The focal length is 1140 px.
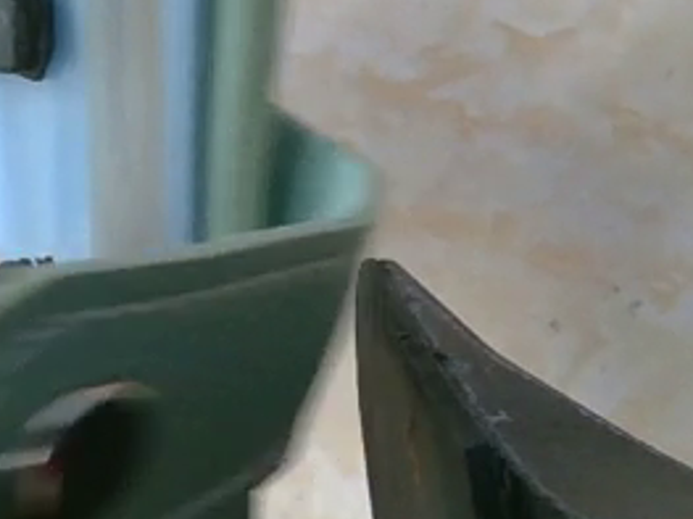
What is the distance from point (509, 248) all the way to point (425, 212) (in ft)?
0.10

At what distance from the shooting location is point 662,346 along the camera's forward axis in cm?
26.5

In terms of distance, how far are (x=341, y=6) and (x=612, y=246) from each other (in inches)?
5.27

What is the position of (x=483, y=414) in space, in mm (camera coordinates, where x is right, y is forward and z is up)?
(11, 96, -12)

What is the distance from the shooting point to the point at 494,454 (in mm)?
88

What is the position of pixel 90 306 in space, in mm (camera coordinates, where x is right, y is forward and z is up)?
(-22, 96, -4)

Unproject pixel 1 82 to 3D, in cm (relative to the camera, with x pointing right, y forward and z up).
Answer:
(-5.5, 17.6, 2.8)

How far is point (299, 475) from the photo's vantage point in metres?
0.30

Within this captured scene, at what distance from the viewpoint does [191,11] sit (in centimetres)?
15.6

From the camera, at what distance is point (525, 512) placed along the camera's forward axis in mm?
76

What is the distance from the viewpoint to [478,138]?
0.32 metres

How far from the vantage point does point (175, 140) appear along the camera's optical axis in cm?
16.3

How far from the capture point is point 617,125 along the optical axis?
0.960 feet

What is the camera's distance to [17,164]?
17.8 centimetres
